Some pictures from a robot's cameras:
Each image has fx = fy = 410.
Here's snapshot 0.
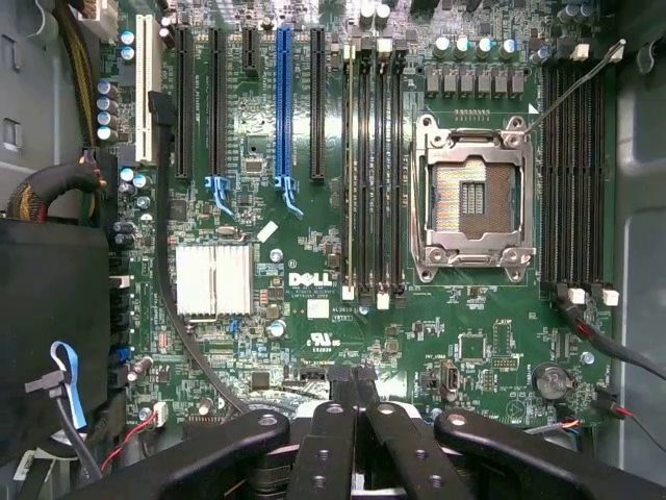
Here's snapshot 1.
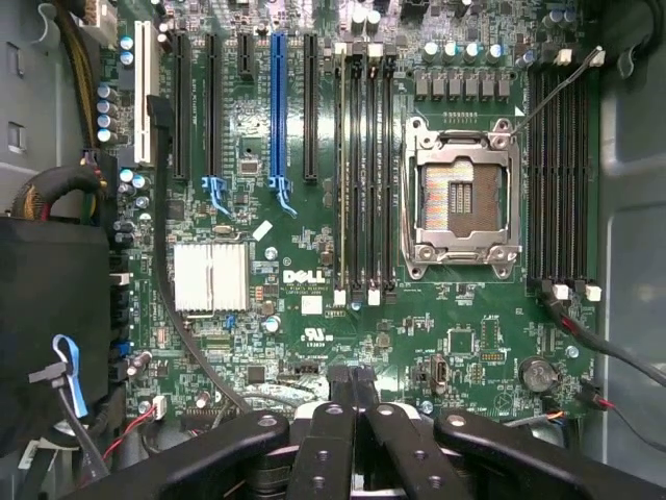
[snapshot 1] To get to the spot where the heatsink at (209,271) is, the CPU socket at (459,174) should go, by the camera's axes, 15.8 centimetres left, 6.2 centimetres down and 0.6 centimetres back.
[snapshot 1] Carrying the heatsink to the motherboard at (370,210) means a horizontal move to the right in the frame.
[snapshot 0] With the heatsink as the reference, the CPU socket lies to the right in the picture.
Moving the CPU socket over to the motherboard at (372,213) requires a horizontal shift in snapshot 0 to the left.
